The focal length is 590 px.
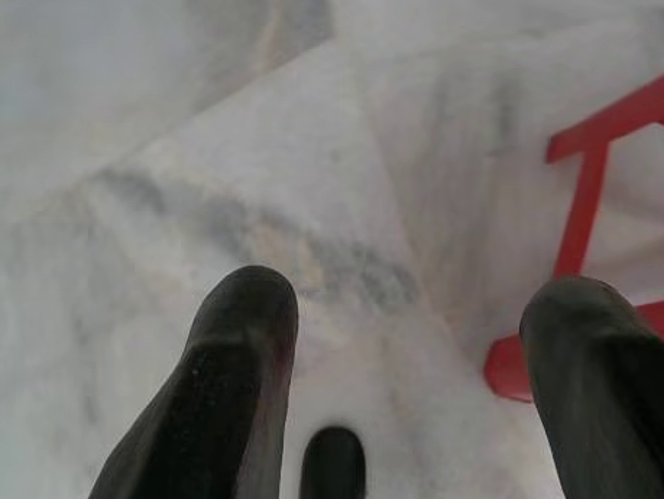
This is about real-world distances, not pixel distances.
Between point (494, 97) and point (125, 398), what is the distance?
0.59 metres

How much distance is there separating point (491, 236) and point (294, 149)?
0.27 meters

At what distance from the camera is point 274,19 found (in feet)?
2.52

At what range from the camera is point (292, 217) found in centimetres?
72.5

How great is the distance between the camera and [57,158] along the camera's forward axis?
2.395 ft

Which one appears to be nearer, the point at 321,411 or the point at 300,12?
the point at 321,411

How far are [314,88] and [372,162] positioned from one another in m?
0.12

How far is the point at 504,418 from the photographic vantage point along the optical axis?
0.68 meters

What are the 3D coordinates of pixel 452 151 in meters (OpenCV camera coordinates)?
(0.153, -0.125, 0.750)

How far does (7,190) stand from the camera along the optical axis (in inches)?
28.43

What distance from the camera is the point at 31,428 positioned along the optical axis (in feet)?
2.22

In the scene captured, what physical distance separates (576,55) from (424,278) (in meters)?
0.39

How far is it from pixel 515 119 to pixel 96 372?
0.60m

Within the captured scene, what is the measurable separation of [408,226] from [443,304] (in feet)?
0.34

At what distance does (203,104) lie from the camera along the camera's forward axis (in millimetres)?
746

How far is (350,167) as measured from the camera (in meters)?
0.74

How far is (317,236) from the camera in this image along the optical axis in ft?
2.37

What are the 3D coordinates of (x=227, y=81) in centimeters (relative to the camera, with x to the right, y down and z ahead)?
(-12.8, -20.7, 75.2)

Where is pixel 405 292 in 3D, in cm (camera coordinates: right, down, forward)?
(9.0, 5.3, 71.0)
